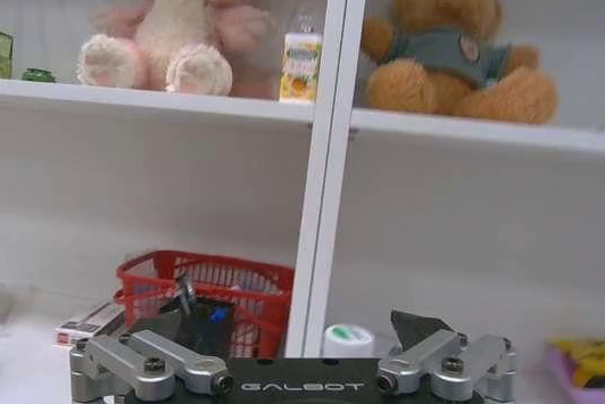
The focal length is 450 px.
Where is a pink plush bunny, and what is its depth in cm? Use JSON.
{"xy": [168, 43], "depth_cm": 57.7}
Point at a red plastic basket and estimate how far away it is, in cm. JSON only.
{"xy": [259, 330], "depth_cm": 57.8}
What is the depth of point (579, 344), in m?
0.63
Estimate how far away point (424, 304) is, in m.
0.71
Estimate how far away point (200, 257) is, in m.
0.74
